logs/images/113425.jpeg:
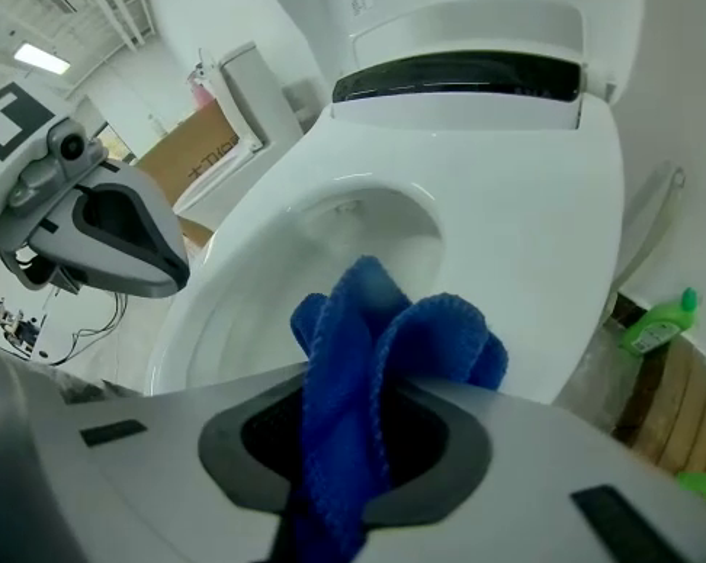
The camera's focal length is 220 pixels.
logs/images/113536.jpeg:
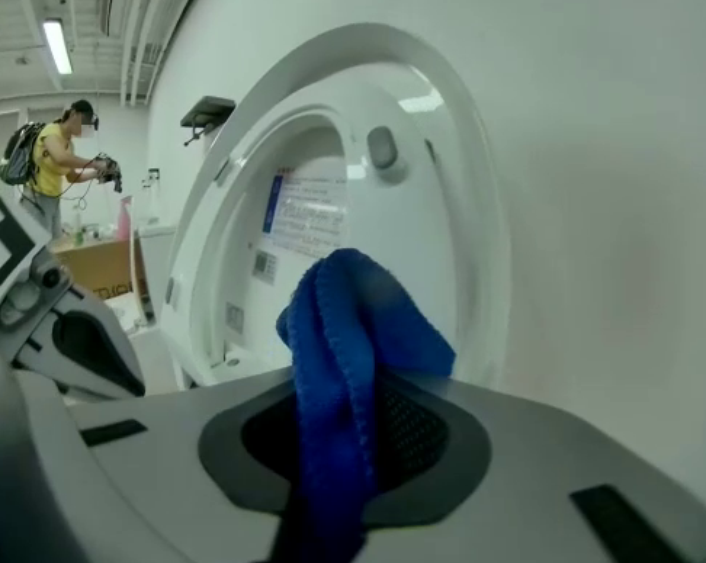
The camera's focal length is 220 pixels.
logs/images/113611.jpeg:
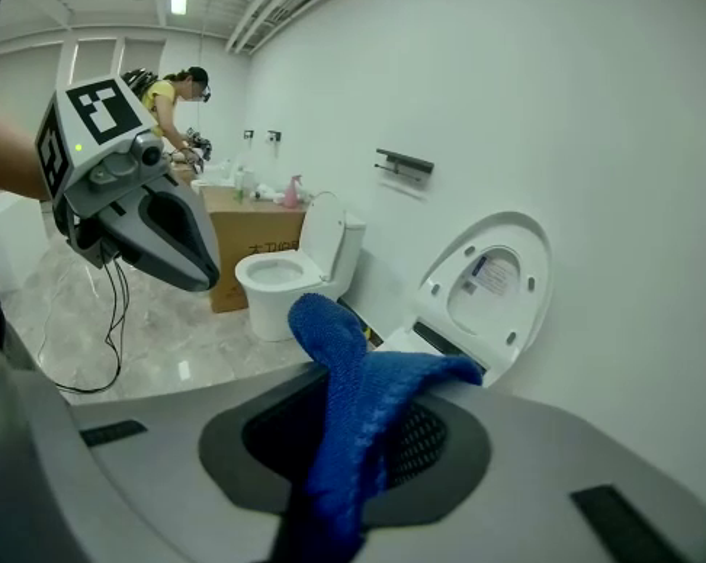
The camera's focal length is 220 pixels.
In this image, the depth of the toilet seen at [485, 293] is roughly 29 inches.
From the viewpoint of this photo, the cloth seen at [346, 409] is 3 inches away.
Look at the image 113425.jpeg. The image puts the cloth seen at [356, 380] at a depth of 3 inches.
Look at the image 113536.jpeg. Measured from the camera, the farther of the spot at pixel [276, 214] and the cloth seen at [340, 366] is the spot at pixel [276, 214].
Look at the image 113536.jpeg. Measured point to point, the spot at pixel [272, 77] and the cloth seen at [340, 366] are 15 inches apart.
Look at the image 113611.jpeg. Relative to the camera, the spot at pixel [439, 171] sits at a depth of 35 inches.
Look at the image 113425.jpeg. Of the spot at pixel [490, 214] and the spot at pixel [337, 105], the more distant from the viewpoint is the spot at pixel [337, 105].
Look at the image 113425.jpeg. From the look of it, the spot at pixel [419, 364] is 4 inches from the camera.
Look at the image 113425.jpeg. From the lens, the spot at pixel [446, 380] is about 3 inches away.
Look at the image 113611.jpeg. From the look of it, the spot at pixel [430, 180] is 37 inches from the camera.
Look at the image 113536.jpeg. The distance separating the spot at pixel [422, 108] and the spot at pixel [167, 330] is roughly 17 inches.
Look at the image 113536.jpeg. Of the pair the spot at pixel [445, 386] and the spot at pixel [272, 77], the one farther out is the spot at pixel [272, 77].
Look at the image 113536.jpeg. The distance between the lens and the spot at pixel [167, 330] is 10 inches.
